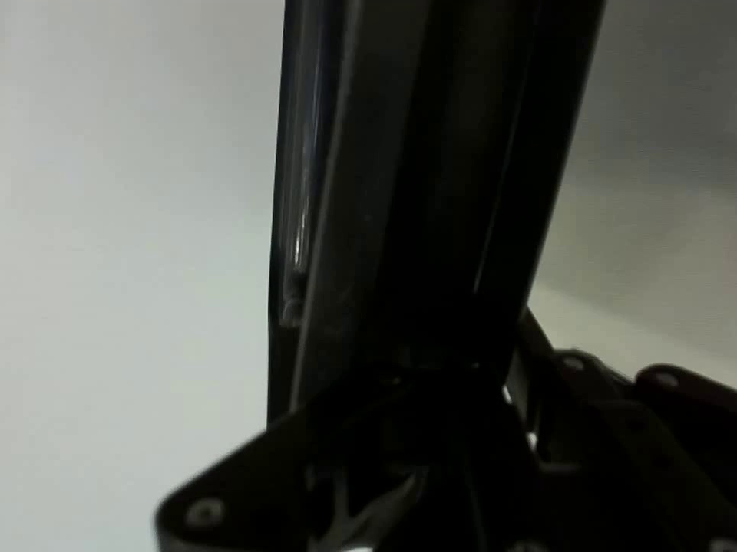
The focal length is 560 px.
Operator: In this picture, how far from the camera is the spot at (97, 33)? Use a full sentence.
Robot: The distance from the camera to the spot at (97, 33) is 552 millimetres.
Operator: How far into the scene is the spot at (665, 228), counting from the camera? Use a full sentence.
Robot: From the viewpoint of this photo, the spot at (665, 228) is 413 millimetres away.
Operator: I need to know which is nearer the camera, the spot at (651, 63) or the spot at (163, 178). Use a full sentence.
Robot: Of the spot at (651, 63) and the spot at (163, 178), the lower depth value goes to the spot at (651, 63).
Operator: Quick check: how far is the spot at (285, 434) from the spot at (97, 33)? Use a full sentence.
Robot: Measured in 3D, the distance from the spot at (285, 434) to the spot at (97, 33) is 577 millimetres.
